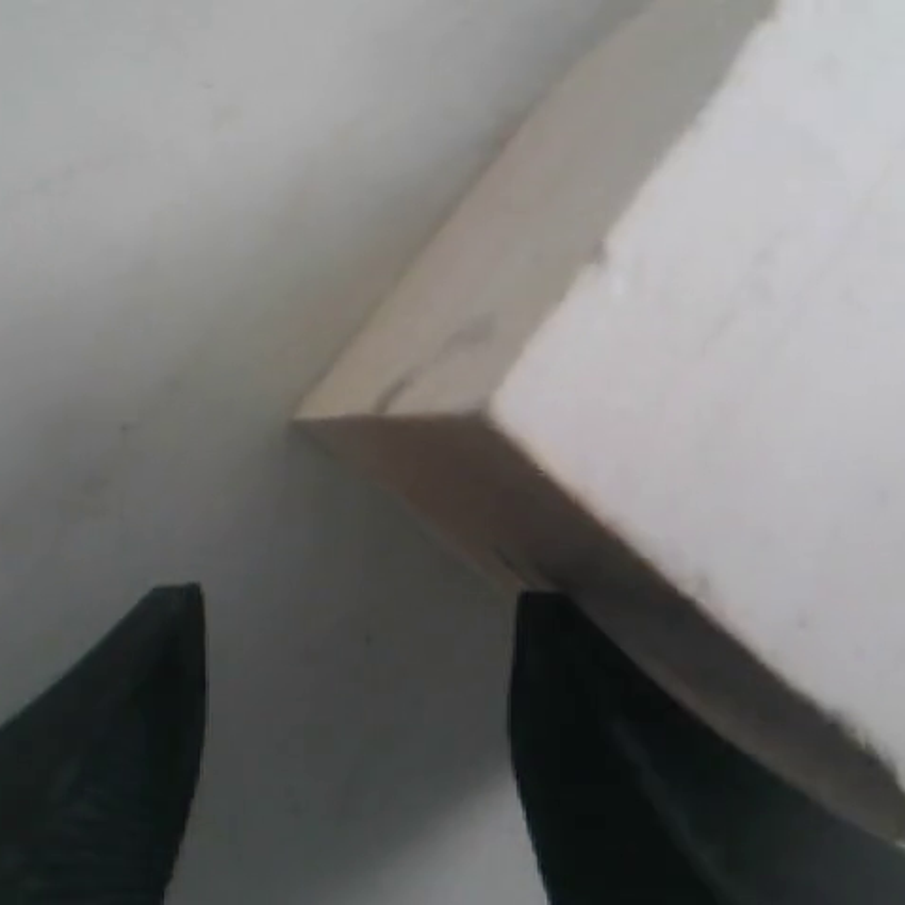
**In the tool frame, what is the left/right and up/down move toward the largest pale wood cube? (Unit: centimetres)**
2.5 cm right and 4.5 cm up

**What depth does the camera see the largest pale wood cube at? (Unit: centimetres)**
8.3 cm

